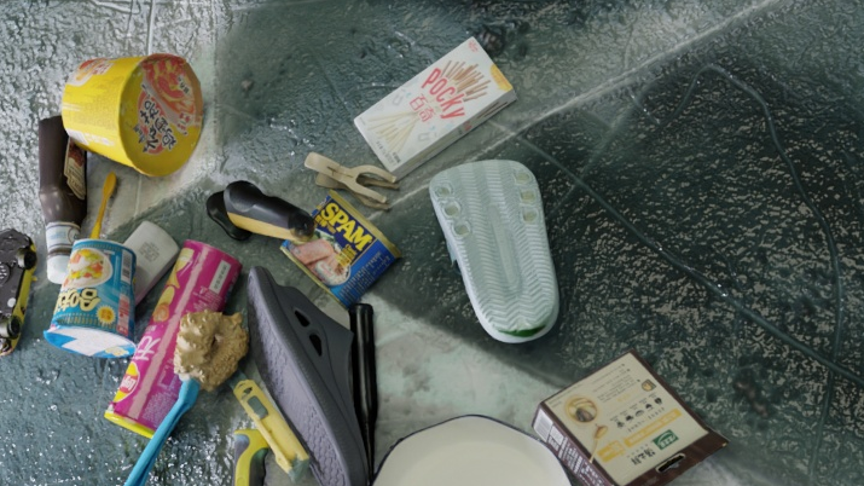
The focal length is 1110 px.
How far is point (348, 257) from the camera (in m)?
1.131
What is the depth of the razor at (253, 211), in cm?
117.5
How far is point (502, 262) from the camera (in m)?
1.049
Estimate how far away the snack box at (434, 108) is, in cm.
119.0
